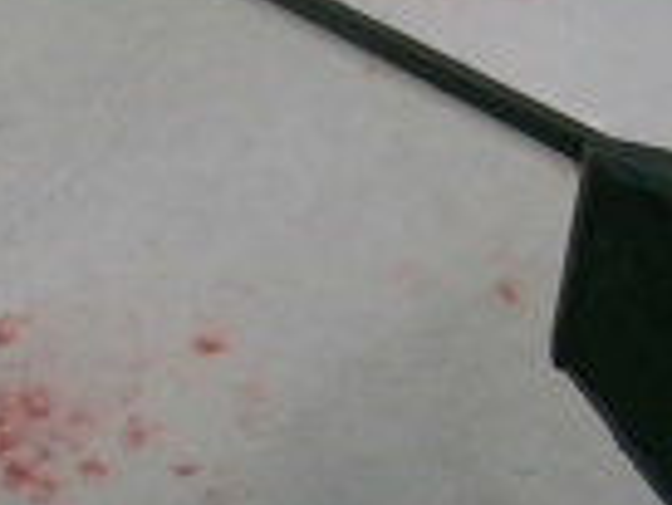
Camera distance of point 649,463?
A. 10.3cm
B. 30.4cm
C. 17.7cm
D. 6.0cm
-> A.
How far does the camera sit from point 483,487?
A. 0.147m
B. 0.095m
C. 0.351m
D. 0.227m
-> A.
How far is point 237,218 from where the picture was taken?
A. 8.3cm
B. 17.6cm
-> B.
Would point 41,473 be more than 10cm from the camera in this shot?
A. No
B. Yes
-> B.
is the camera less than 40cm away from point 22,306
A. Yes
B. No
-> A.
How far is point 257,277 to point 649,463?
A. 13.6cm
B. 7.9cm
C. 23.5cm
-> B.
